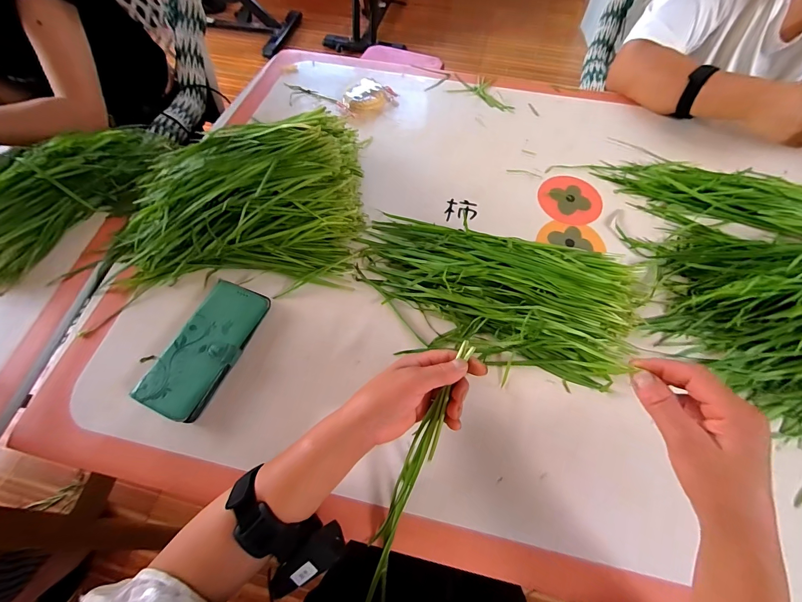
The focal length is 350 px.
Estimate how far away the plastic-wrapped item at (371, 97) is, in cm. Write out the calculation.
Edge pixels: (342, 108), (390, 87)
True span ≈ 9.6 cm
Span in the image = √((390 − 342)² + (108 − 87)²) = 52 px
Distance from the camera = focal length × true span ÷ span in the image = 350 × 9.6 ÷ 52 = 64.6 cm
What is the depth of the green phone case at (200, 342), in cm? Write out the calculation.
Edge pixels: (245, 288), (158, 413)
True span ≈ 18.0 cm
Span in the image = √((245 − 158)² + (413 − 288)²) = 152 px
Distance from the camera = focal length × true span ÷ span in the image = 350 × 18.0 ÷ 152 = 41.4 cm
